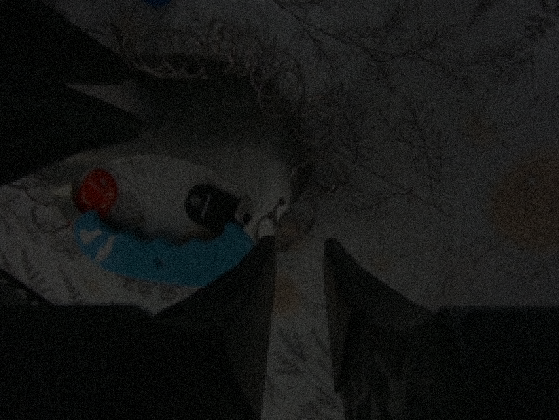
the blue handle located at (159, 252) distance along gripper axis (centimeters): 2.6
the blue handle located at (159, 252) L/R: left
